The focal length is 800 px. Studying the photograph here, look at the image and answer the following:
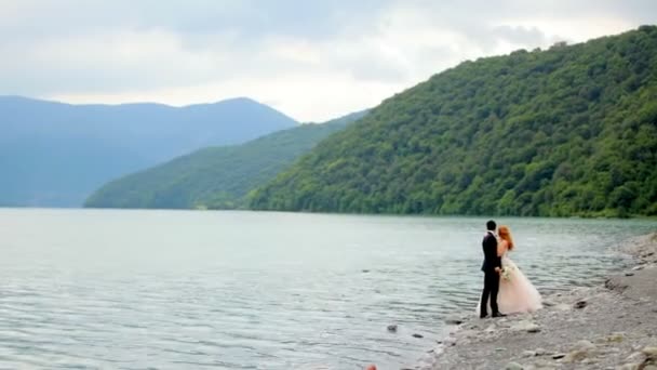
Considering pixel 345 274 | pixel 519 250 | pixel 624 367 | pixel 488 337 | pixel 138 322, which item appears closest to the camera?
pixel 624 367

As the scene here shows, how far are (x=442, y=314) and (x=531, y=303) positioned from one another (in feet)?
14.6

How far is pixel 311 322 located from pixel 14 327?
10182mm

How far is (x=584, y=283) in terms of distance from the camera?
39250 millimetres

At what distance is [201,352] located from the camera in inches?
900

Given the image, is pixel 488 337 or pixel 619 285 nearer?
pixel 488 337

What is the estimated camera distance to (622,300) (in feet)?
89.9

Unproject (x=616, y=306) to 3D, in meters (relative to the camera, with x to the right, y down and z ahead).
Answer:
(9.24, 3.90, 25.61)

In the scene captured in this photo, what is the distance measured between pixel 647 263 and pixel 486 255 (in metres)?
25.1

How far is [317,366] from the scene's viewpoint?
2120cm

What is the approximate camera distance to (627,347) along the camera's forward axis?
17422 mm

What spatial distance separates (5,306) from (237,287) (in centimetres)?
1215

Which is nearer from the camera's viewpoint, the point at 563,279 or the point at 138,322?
the point at 138,322

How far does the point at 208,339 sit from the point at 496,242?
952 cm

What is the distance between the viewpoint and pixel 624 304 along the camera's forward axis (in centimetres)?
2611

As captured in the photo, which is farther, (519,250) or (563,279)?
(519,250)

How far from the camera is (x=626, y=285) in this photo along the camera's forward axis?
32094mm

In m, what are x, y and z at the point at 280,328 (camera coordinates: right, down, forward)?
(-1.65, 4.92, 27.41)

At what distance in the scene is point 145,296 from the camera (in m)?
36.5

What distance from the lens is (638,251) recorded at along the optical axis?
58719mm

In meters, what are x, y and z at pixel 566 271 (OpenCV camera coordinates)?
(14.05, 5.06, 47.06)

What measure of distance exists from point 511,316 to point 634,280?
10022mm

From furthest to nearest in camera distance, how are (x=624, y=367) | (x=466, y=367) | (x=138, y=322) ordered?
(x=138, y=322)
(x=466, y=367)
(x=624, y=367)
